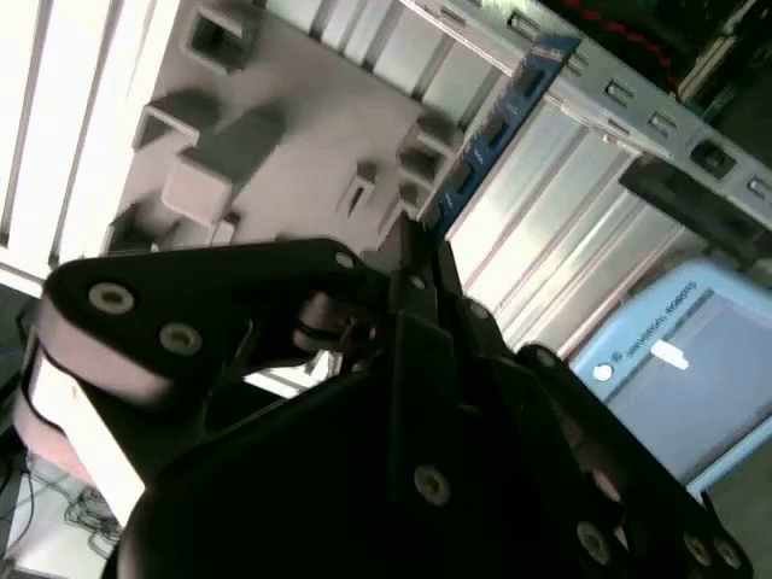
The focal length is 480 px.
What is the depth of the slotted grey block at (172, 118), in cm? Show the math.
Real size ≈ 5.2 cm
Edge pixels: (139, 121), (217, 115)
Apparent size = √((217 − 139)² + (121 − 115)²) = 78 px
Distance from the camera = focal length × real size / apparent size = 480 × 5.2 / 78 = 32.0 cm
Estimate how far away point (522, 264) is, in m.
0.40
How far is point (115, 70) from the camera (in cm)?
32.4
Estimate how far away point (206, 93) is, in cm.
32.4
